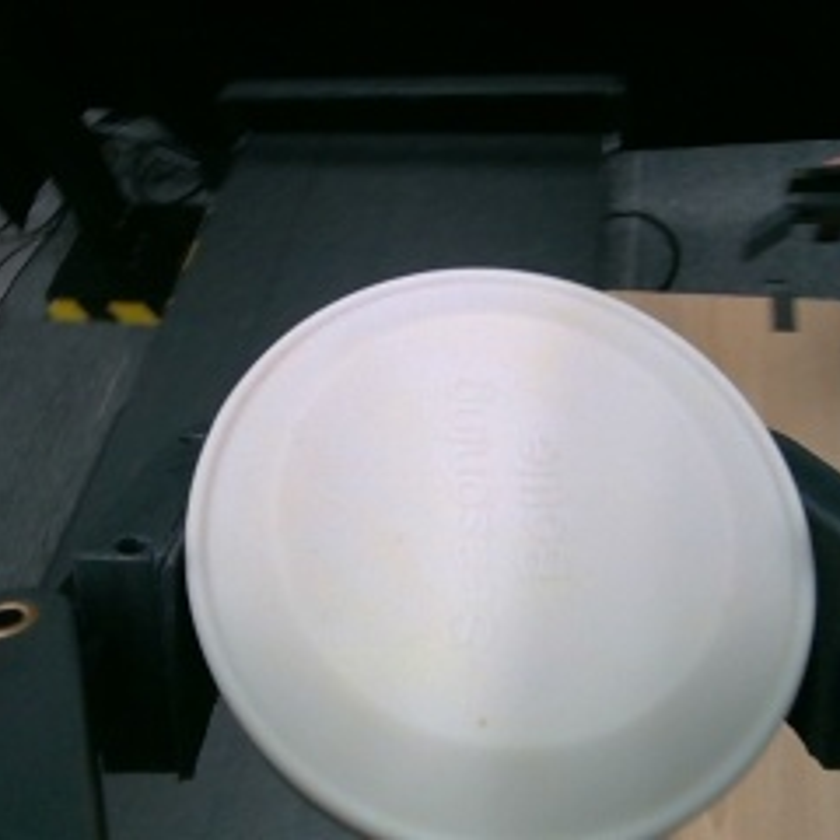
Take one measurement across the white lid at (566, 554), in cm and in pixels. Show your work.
Actual size ≈ 6.2 cm
Edge pixels: (187, 554), (810, 554)
Size in the image = 810 − 187 = 623 px
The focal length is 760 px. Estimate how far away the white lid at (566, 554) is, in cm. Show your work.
Distance from the camera = focal length × actual size ÷ size in the image = 760 × 6.2 ÷ 623 = 7.6 cm
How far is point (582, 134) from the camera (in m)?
0.429
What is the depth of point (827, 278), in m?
1.514
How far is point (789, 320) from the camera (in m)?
0.737
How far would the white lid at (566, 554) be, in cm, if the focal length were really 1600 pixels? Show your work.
Distance from the camera = focal length × actual size ÷ size in the image = 1600 × 6.2 ÷ 623 = 15.9 cm
